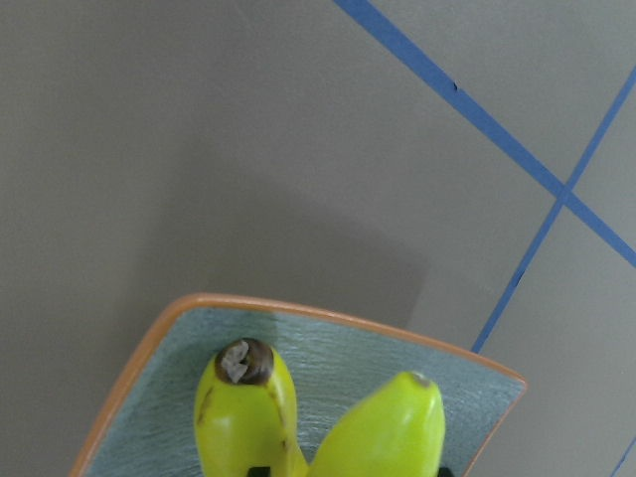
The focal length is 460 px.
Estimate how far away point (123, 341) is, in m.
0.203
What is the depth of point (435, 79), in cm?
23.3
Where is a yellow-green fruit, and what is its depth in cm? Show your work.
Location: (390, 436)
Opposite edges: (336, 424), (444, 424)
Size in pixels = 444 - 336 = 108 px
True size ~ 3.8 cm
Depth = focal length * true size / size in pixels = 460 * 3.8 / 108 = 16.2 cm
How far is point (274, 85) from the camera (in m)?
0.195
